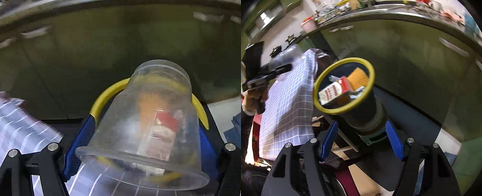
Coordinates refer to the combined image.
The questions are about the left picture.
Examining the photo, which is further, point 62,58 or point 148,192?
point 62,58

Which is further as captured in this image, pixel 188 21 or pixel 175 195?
pixel 188 21

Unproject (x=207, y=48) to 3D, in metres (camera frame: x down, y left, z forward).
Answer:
(-0.207, -0.370, 0.538)

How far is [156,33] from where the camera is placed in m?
0.476

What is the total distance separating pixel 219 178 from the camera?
0.183ft

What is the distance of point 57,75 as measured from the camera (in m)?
0.613

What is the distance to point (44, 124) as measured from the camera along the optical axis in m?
0.268

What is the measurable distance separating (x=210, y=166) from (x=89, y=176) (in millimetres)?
166

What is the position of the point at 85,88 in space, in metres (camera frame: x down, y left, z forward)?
(-0.042, 0.168, 0.701)

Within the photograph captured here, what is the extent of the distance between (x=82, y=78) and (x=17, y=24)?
1.188 feet

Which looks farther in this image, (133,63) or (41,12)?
(133,63)

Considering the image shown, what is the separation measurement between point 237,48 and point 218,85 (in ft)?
1.004

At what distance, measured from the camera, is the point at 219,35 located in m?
0.478

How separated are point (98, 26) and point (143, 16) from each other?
14.6 cm

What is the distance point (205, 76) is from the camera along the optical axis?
0.699m

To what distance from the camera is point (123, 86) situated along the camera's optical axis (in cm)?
33.4

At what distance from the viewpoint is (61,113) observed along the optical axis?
0.883 m
